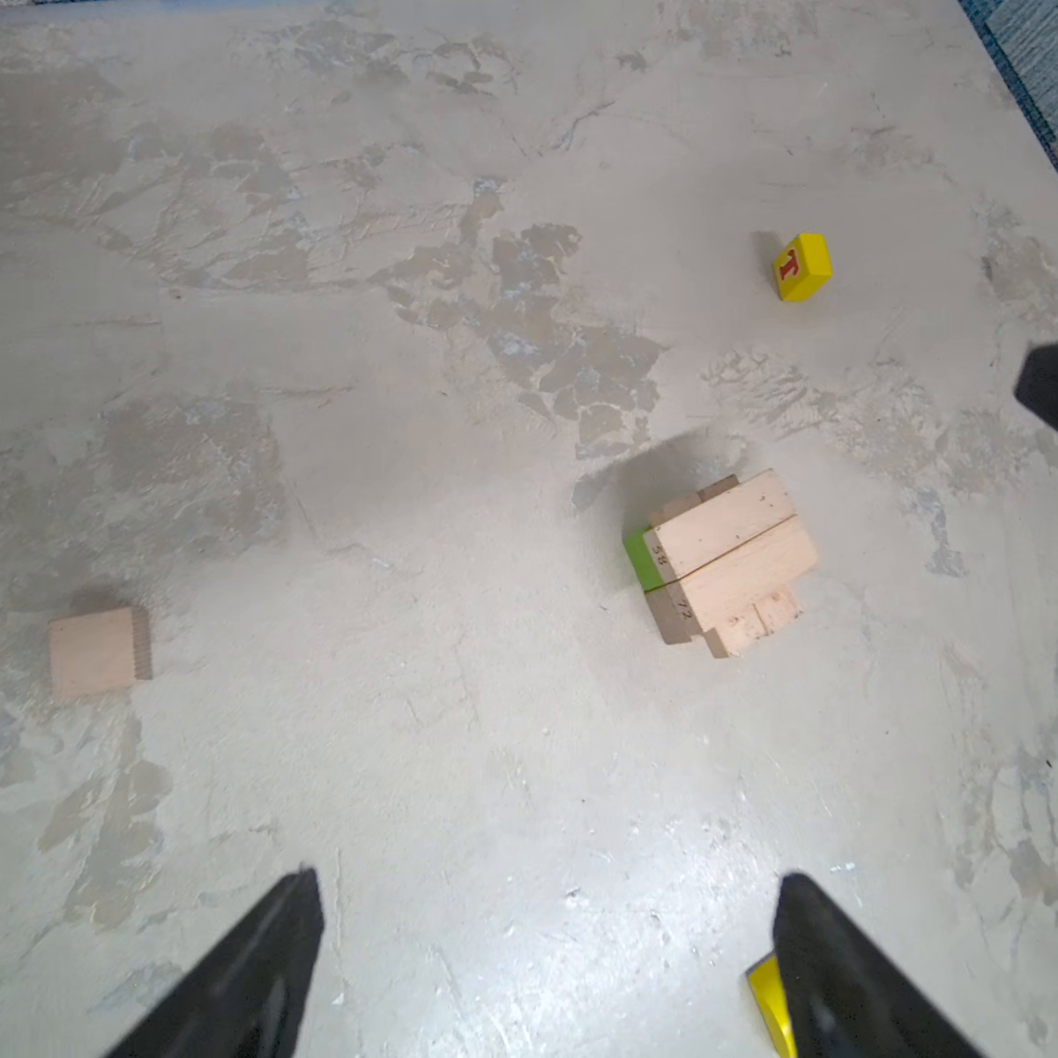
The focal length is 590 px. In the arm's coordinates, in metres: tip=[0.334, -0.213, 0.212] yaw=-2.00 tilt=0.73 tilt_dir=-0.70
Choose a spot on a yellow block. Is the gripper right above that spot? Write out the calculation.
Yellow block: pixel (802, 262)
Going straight down, the gripper lands at: (446, 723)
Gap right in the picture ~ 0.220 m
Gap up in the picture ~ 0.259 m
Picture right, in the arm's axes = (cos(yaw), sin(yaw)) = (cos(-2.00), sin(-2.00)) = (-0.416, -0.909)
Picture up, in the arm's axes = (-sin(yaw), cos(yaw)) = (0.909, -0.416)
Move = gap right * picture right + gap up * picture up = 0.220 * (-0.416, -0.909) + 0.259 * (0.909, -0.416) = (0.144, -0.308) m
Goal = tip + move = (0.334, -0.213) + (0.144, -0.308) = (0.478, -0.521) m
Distance to move = sqrt(0.144**2 + (-0.308)**2) = 0.340 m
Lined up (within 0.02 m)? 0.340 >= 0.02, so no
